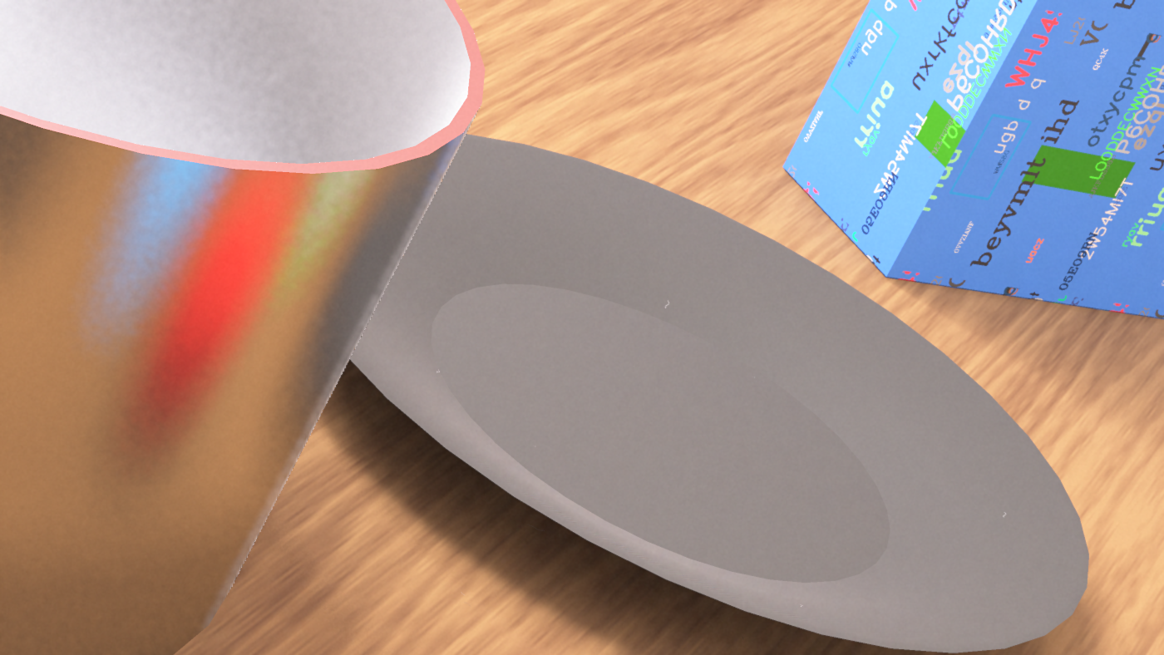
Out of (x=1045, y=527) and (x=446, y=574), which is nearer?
(x=446, y=574)

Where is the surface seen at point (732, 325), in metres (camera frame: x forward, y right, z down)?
(0.931, 0.038, -0.001)

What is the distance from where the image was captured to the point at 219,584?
69.9 centimetres

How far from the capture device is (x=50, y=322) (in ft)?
2.007

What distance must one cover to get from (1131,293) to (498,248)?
25.2 cm

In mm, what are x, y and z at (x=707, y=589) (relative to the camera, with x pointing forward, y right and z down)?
(772, 26, 55)

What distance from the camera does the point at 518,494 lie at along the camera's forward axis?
2.531 ft

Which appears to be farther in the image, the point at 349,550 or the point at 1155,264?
the point at 1155,264

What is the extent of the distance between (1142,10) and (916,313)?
0.104 m

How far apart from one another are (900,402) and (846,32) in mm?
301

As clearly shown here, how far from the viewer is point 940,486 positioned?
0.896 meters

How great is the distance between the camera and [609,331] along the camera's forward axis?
90.4 cm

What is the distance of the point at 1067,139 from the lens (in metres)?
1.029

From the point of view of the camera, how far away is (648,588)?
0.805m

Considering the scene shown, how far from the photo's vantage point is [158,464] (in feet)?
2.116

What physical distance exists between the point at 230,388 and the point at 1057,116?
0.429 m

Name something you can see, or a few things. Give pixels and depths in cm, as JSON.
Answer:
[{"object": "plate", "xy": [718, 410], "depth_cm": 89.2}]

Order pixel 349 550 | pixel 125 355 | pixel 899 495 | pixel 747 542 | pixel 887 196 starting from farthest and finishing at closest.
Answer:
1. pixel 887 196
2. pixel 899 495
3. pixel 747 542
4. pixel 349 550
5. pixel 125 355
